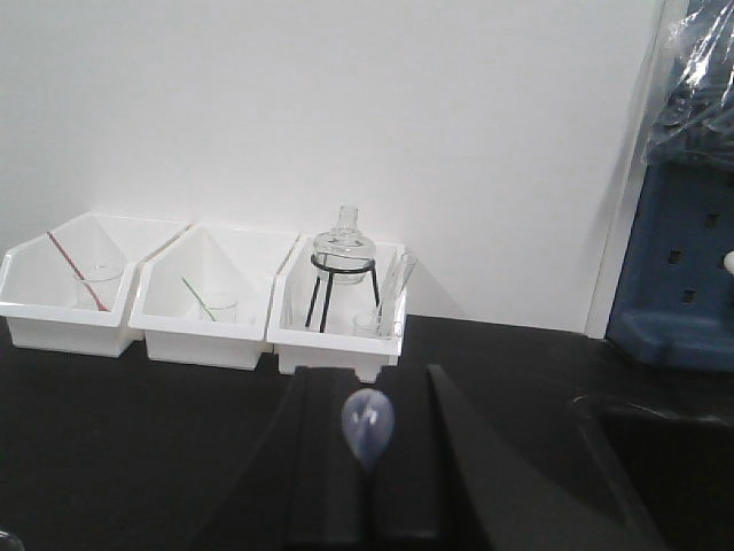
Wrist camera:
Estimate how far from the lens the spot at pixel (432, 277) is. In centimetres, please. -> 85.0
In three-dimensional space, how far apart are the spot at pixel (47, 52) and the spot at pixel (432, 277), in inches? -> 24.3
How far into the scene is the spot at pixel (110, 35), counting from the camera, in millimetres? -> 753
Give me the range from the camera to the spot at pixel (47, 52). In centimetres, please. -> 76.4
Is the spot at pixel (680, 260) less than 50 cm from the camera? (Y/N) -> N.
